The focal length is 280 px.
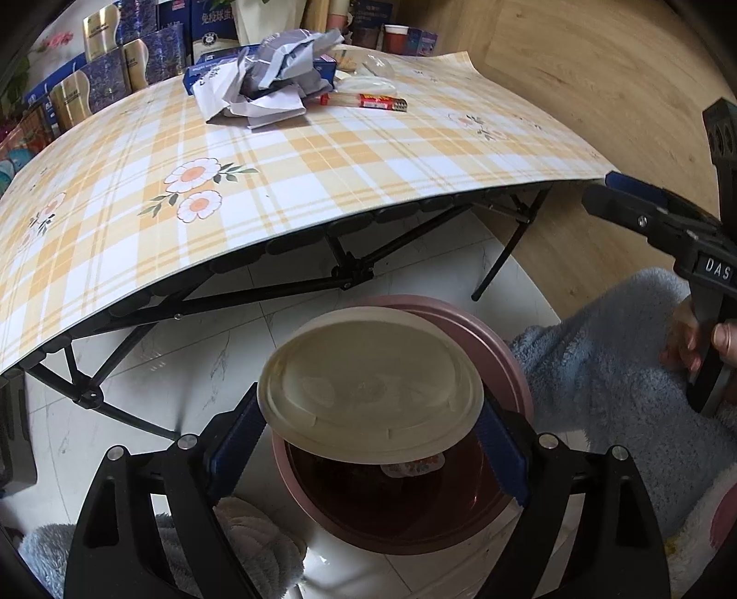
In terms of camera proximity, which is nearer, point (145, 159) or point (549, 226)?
point (145, 159)

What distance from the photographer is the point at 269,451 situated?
49.4cm

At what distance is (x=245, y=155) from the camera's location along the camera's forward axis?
0.15m

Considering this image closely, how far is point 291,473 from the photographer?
0.20m

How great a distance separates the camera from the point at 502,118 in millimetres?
293

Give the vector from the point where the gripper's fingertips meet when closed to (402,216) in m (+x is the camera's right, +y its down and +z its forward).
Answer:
(0.021, -0.086, 0.026)

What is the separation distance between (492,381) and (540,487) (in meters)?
0.28

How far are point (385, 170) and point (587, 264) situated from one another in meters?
0.77

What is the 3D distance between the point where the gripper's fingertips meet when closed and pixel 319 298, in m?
0.57

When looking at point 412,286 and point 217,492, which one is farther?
point 412,286

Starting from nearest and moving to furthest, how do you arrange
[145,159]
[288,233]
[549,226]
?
[288,233] < [145,159] < [549,226]

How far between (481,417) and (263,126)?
9.28 inches

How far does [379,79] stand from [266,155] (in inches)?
7.63

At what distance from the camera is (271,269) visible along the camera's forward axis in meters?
0.70

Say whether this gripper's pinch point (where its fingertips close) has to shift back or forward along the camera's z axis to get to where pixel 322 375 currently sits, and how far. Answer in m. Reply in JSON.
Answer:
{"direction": "back", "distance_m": 0.022}

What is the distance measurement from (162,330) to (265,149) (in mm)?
625

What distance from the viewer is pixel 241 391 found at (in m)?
0.54

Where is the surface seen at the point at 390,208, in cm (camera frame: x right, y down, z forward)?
(1.3, -5.2, 14.5)

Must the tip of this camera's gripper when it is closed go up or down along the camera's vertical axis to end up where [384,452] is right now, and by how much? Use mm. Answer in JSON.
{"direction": "down", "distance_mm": 25}

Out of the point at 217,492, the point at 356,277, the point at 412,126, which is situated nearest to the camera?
the point at 217,492

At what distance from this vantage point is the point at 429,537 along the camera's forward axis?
0.18 meters

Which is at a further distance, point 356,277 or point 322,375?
point 356,277

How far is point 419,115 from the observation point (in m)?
0.23

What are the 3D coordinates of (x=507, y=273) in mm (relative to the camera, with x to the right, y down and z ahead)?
(445, -103, 813)

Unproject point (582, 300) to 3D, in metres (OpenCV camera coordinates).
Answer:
(0.646, -0.018, 0.669)

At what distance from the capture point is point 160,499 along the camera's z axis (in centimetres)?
37.0

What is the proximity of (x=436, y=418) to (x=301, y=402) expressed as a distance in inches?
2.16
